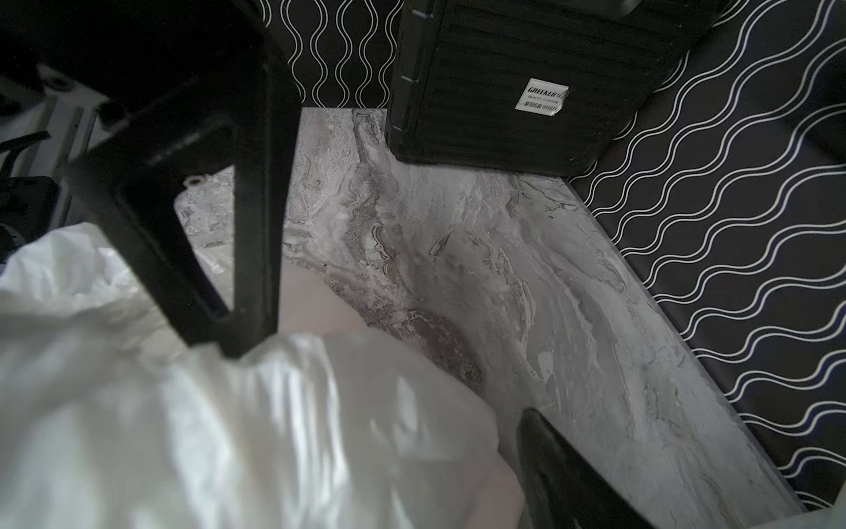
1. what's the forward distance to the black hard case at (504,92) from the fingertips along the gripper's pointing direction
around 38.4 cm
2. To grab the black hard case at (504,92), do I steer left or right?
right
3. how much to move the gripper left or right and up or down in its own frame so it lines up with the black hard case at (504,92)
right by 12.2 cm; up by 9.8 cm
